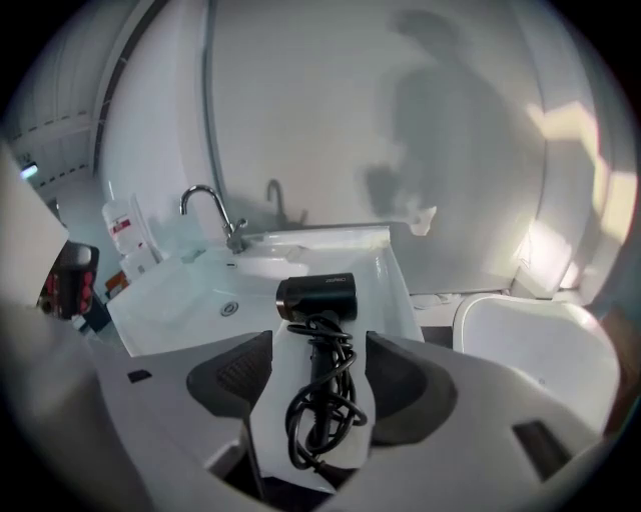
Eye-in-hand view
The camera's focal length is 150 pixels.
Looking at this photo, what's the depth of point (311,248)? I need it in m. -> 0.467
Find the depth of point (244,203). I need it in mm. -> 613
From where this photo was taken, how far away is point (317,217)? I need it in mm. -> 572
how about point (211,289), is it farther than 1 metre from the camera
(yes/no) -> no
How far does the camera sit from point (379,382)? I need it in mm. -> 64
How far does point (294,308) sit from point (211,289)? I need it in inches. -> 21.3
